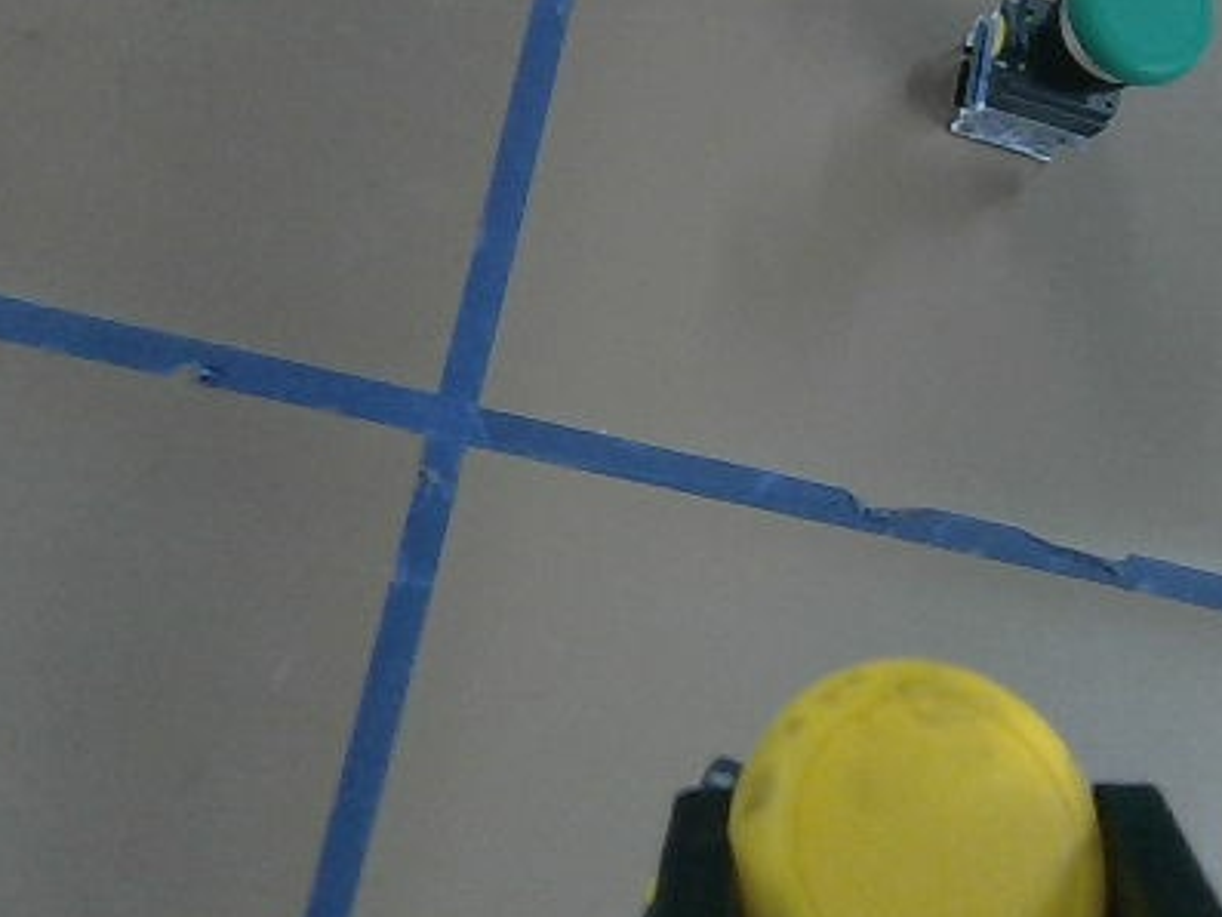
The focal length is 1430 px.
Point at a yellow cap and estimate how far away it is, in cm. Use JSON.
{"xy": [915, 820], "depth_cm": 14.1}
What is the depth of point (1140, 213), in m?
0.416
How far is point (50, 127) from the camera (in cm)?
33.5
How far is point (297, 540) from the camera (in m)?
0.337
